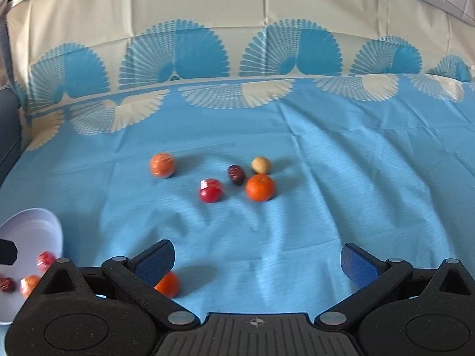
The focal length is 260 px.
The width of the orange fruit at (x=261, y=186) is 36 millimeters.
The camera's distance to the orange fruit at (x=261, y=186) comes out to 317 millimeters.
